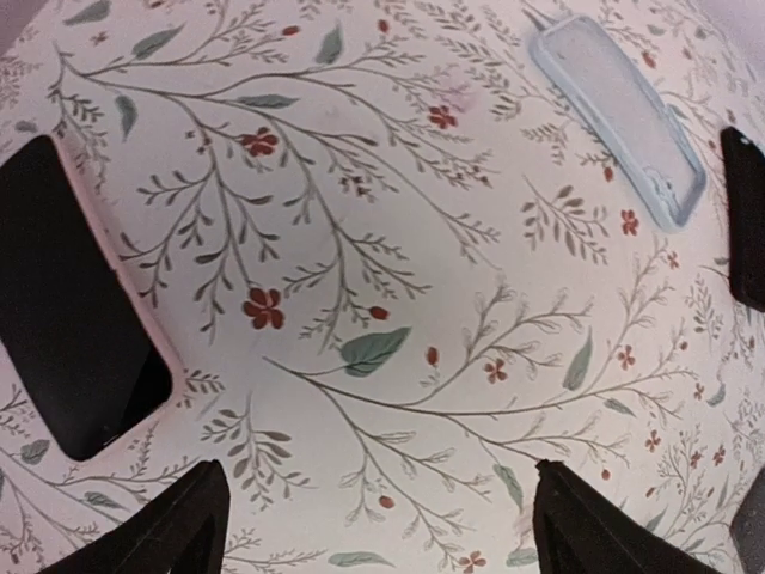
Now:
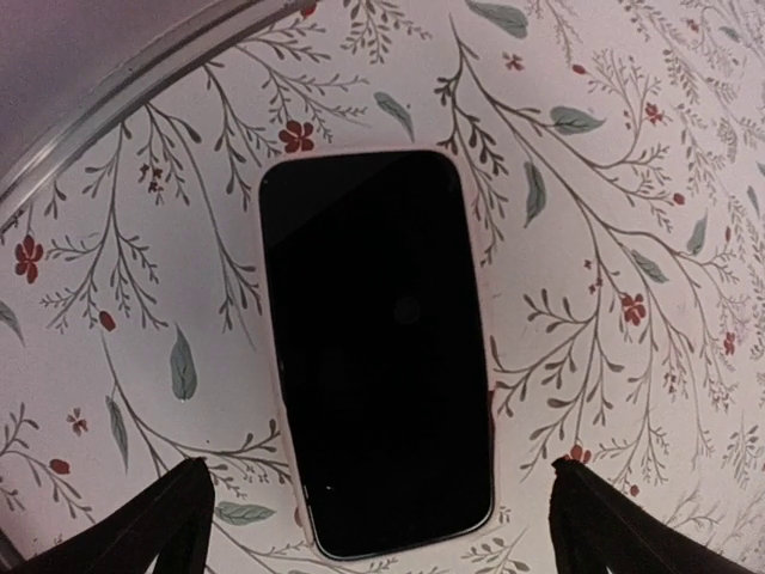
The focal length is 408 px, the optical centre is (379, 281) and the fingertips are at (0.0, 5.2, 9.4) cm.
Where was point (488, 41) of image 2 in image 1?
[81, 37]
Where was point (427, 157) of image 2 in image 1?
[36, 144]
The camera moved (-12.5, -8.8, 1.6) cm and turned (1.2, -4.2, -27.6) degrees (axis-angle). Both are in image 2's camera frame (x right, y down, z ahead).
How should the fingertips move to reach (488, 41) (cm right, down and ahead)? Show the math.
In image 1: (81, 37)
Lens distortion: too large to triangulate
Depth ≈ 15.8 cm
Right of the camera ≈ 4.9 cm
Down from the camera ≈ -10.8 cm
From the fingertips = (right, down, depth) − fingertips = (4.9, -10.8, 15.8) − (0.0, 5.2, 9.4) = (4.9, -16.0, 6.4) cm
Between the fingers? no
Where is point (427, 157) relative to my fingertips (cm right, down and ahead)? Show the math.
In image 1: (36, 144)
Lens distortion: too large to triangulate
Depth ≈ 13.8 cm
Right of the camera ≈ 1.7 cm
Down from the camera ≈ -4.4 cm
From the fingertips = (right, down, depth) − fingertips = (1.7, -4.4, 13.8) − (0.0, 5.2, 9.4) = (1.7, -9.6, 4.4) cm
Between the fingers? no
